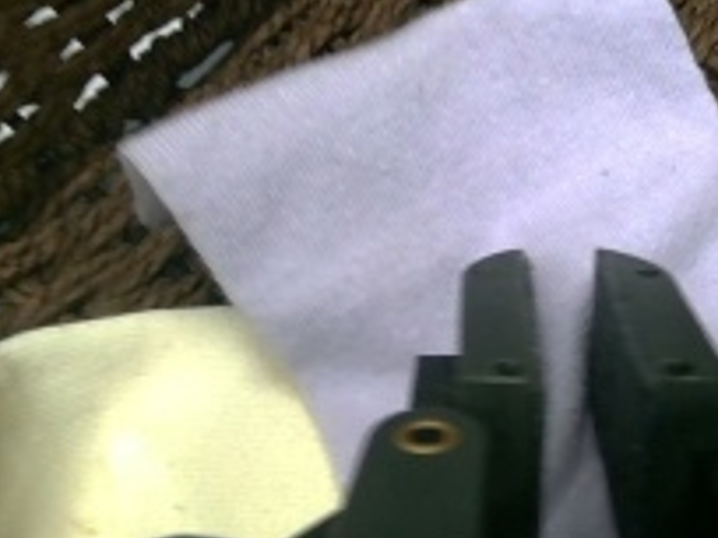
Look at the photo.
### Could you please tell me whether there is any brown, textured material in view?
Yes, there is brown, textured material in view.

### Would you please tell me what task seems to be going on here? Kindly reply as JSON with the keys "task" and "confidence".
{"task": "picking up or handling pieces of fabric", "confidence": "medium"}

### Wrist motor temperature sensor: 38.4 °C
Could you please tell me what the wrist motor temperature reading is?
38.4 °C

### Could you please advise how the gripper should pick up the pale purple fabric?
Pinch a raised fold or edge of the fabric gently and lift it slowly so that it doesn't snag on the surface below.

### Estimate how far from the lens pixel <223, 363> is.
about 11.2 cm

